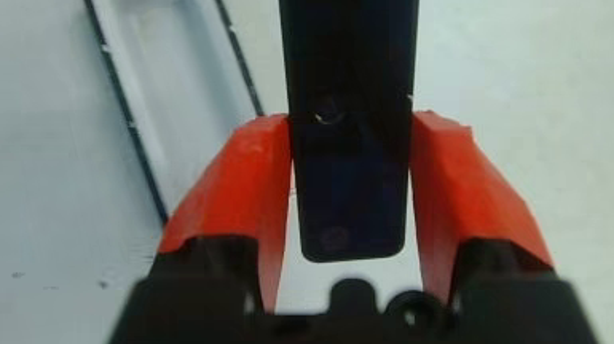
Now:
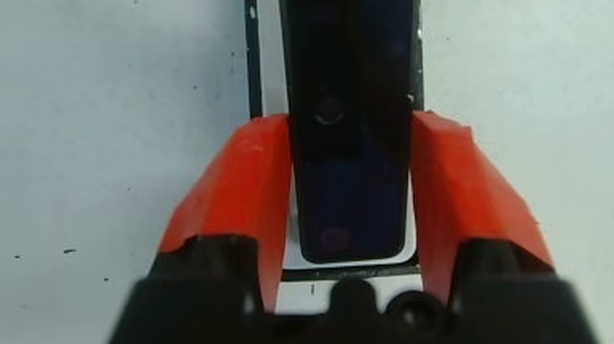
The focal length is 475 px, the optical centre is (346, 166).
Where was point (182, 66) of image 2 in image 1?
[71, 108]
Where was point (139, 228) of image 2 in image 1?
[71, 239]
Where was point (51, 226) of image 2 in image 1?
[0, 260]
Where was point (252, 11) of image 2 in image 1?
[106, 48]
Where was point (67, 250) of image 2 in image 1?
[18, 275]
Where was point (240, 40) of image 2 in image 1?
[110, 77]
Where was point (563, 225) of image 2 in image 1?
hidden
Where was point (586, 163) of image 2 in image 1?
hidden
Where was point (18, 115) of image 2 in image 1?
out of view
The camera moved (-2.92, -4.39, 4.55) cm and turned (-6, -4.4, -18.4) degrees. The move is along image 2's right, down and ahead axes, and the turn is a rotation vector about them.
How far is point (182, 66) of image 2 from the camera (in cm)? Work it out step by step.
In image 1: (71, 108)
Lens distortion: small
Corrected for the turn = (71, 108) rotated by (6, 4.4, 18.4) degrees = (150, -17)
Disparity in y = -17 - 66 = -83 px
Pixels from centre = -17 - 166 = -183 px
Depth = (focal length × move down - pixels from centre × move ahead) / disparity = (475 × (-4.39) - (-183) × 4.55) / (-83) = (-2085.25 - (-832.65)) / (-83) = -1252.6 / (-83) = 15.1 cm
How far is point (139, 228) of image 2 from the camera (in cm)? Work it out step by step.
In image 1: (71, 239)
Lens distortion: small
Corrected for the turn = (71, 239) rotated by (6, 4.4, 18.4) degrees = (117, 107)
Disparity in y = 107 - 228 = -121 px
Pixels from centre = 107 - 166 = -59 px
Depth = (focal length × move down - pixels from centre × move ahead) / disparity = (475 × (-4.39) - (-59) × 4.55) / (-121) = (-2085.25 - (-268.45)) / (-121) = -1816.8 / (-121) = 15.0 cm
